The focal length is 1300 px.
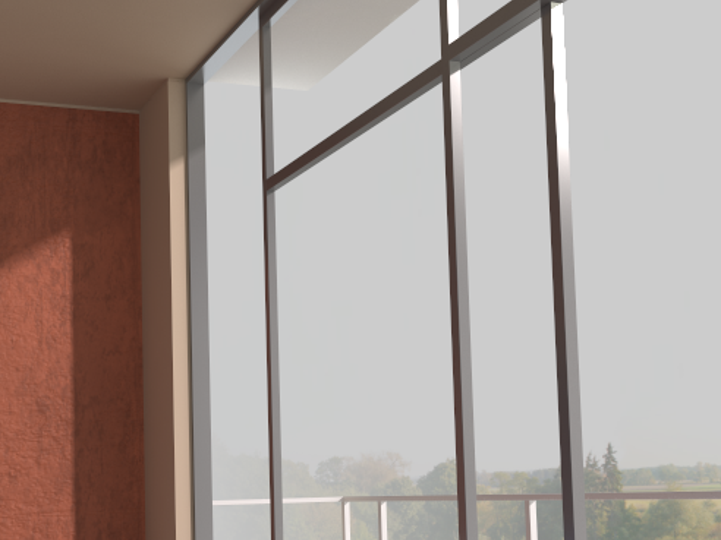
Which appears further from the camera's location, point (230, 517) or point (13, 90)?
point (230, 517)

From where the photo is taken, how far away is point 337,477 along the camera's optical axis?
76.7 feet

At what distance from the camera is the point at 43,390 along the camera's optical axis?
6.51m

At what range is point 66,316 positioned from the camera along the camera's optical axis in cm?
662

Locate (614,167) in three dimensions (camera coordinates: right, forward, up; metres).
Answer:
(4.39, 22.87, 1.76)

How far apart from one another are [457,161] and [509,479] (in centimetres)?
1920

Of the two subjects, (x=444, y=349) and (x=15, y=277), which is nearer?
(x=15, y=277)

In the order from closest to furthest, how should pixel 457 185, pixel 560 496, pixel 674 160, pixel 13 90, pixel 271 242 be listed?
pixel 457 185 → pixel 560 496 → pixel 271 242 → pixel 13 90 → pixel 674 160

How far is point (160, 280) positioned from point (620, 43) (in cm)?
1806

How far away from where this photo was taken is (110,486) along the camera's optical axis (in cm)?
656

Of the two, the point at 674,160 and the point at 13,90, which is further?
the point at 674,160

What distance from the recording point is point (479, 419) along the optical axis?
22.8 meters

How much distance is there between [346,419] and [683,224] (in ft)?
22.3

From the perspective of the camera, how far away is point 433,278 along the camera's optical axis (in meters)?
23.4

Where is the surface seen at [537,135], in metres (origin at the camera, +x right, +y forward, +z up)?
(3.11, 23.35, 2.36)

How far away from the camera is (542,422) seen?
2252 centimetres

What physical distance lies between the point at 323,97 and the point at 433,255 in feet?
12.2

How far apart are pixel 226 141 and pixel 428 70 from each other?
21.1m

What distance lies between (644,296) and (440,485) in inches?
189

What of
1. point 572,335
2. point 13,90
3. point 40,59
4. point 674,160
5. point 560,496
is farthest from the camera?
point 674,160

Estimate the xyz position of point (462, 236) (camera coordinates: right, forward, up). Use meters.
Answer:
(0.30, 3.83, 0.10)

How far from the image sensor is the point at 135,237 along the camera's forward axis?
684cm

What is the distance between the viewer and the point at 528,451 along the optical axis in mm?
22500
